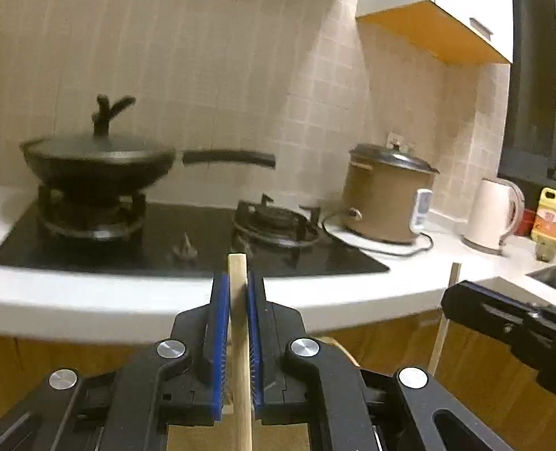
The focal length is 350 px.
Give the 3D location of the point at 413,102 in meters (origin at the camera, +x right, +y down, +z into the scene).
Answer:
(0.555, -0.481, 1.261)

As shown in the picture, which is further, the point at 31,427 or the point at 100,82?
the point at 100,82

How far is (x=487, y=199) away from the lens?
1018 millimetres

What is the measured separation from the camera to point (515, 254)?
3.441ft

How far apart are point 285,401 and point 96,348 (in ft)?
1.376

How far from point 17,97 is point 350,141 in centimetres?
106.7

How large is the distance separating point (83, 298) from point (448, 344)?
2.848ft

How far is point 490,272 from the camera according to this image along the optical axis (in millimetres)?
820

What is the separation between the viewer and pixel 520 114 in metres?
1.354

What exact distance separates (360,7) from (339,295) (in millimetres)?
1000

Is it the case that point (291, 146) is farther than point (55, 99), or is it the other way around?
point (291, 146)

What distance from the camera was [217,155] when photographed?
2.049ft

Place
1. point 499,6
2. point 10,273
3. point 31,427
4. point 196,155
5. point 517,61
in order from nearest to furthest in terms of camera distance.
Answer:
point 31,427, point 10,273, point 196,155, point 499,6, point 517,61

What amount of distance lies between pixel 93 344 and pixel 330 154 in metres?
0.961

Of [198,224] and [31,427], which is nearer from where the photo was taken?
[31,427]

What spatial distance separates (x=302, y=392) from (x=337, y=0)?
1230 millimetres

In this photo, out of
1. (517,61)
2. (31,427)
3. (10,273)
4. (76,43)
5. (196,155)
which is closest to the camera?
(31,427)

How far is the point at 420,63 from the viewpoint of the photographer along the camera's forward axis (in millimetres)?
1225

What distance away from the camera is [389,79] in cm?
117.8

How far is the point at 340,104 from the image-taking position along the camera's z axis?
1115 mm

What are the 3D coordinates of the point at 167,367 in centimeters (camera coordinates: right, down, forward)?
(-2.5, 3.4, 7.4)

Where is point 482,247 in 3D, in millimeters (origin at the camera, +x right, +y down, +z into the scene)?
(699, 87, 1035)

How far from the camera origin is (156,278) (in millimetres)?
480
